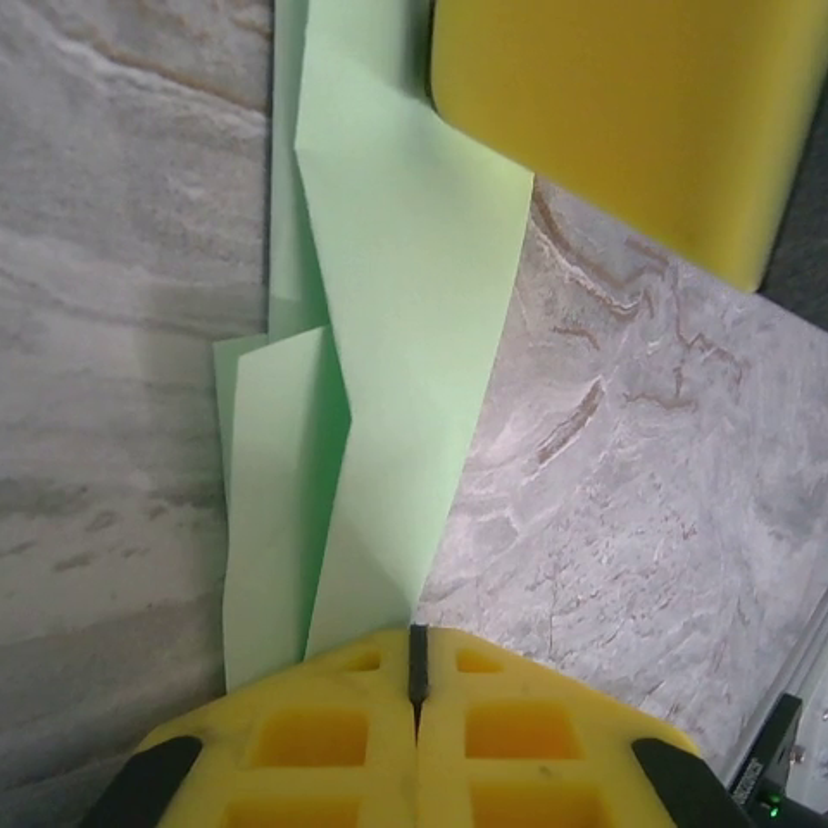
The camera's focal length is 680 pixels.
[INFO] the mint-green paper sheet at pixel x=397, y=345 lateral offset: left: 0.1 inches
[INFO] gripper-frame vertical shift to the mint-green paper sheet at pixel x=397, y=345: up: 1.7 inches
